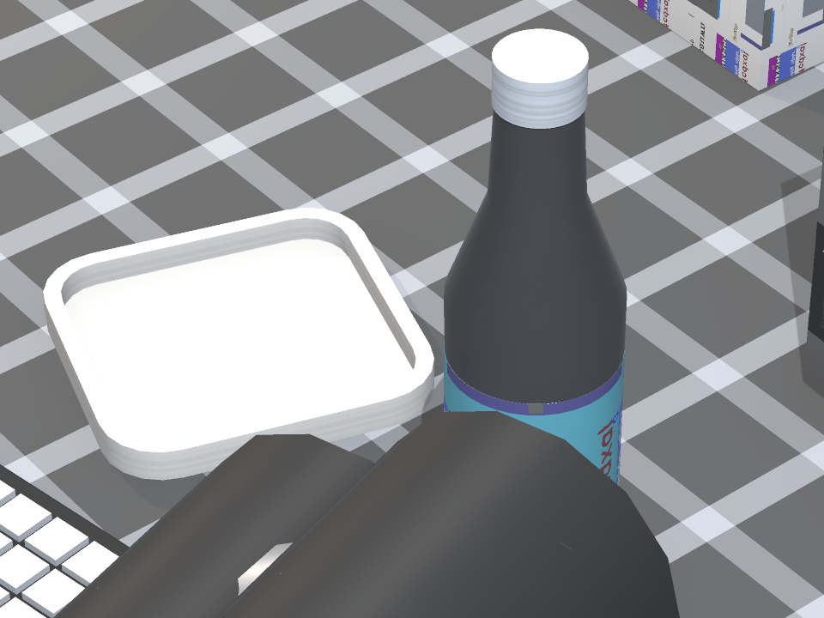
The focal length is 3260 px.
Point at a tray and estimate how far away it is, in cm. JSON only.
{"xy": [236, 341], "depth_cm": 126.1}
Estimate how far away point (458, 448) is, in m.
0.795
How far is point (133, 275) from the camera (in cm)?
129.4
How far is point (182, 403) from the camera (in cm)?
123.2
